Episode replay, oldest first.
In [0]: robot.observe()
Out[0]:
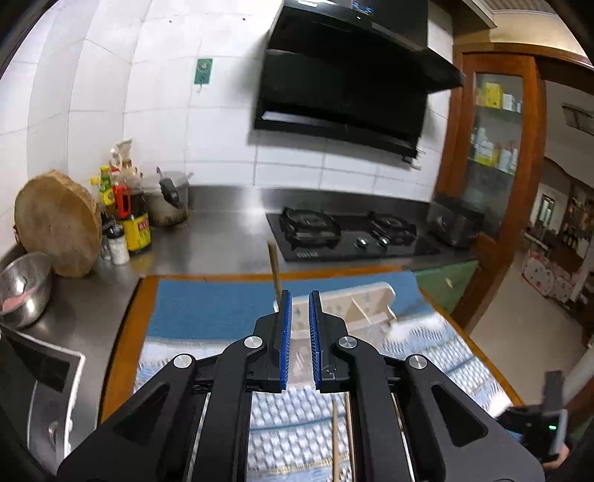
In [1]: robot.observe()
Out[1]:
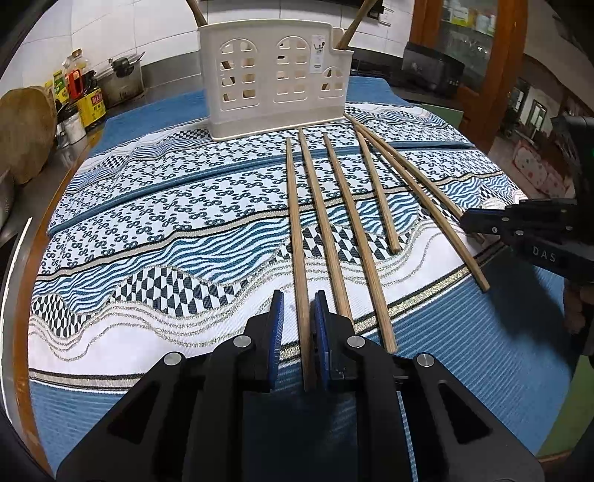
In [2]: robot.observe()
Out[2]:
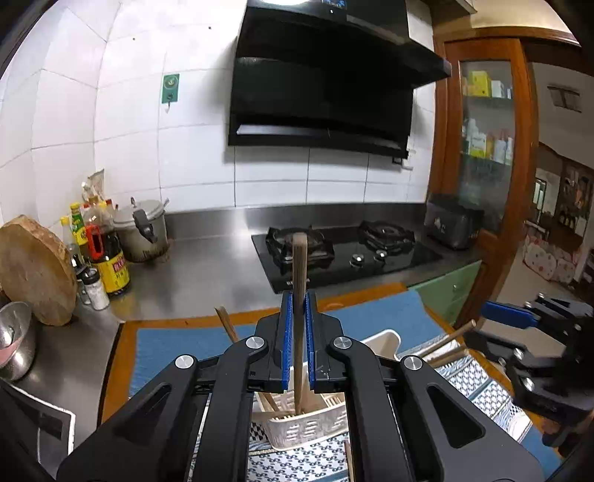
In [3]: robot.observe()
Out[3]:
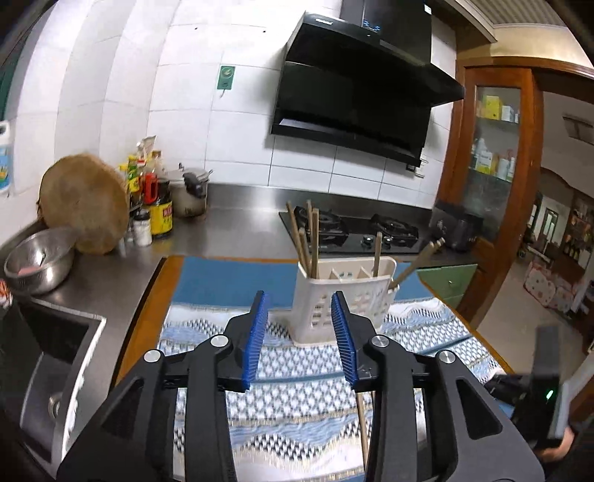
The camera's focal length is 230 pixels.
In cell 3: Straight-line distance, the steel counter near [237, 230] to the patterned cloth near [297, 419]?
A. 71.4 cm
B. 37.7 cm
A
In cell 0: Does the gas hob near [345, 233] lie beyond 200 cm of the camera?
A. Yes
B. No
B
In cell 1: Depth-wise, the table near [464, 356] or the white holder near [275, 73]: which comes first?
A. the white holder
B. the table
B
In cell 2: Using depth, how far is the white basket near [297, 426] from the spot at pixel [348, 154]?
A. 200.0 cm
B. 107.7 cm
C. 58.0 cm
B
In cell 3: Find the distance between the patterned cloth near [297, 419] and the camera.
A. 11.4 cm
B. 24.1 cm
B
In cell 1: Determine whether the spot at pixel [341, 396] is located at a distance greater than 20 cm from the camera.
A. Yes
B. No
B
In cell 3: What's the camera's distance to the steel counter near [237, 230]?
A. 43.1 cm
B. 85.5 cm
B
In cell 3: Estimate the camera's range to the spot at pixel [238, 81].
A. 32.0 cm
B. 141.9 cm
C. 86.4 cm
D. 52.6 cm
C
